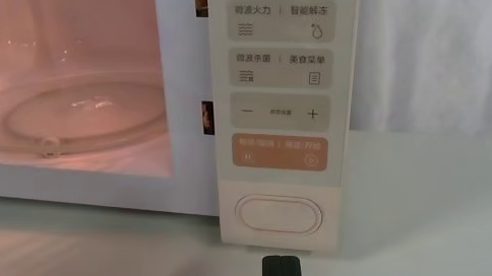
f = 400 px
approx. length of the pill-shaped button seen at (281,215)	6 cm
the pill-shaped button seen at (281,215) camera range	26 cm
